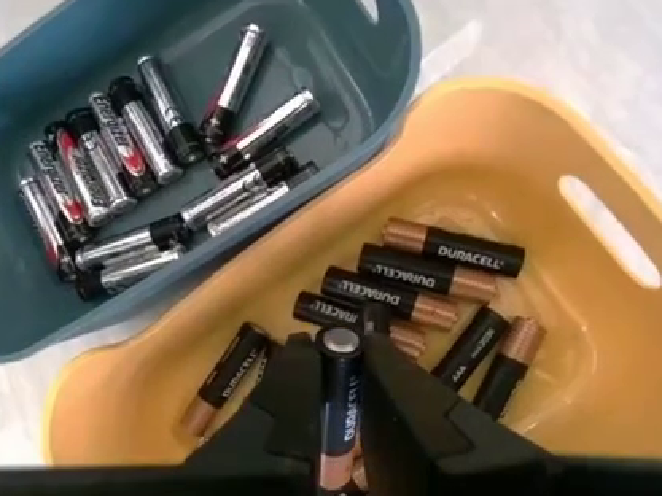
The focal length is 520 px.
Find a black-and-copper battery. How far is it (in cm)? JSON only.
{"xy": [476, 253], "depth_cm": 16.0}
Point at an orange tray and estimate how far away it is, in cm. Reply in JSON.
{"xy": [650, 383], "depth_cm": 13.1}
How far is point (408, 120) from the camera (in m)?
0.125
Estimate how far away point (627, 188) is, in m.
0.110
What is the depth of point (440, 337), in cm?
16.6
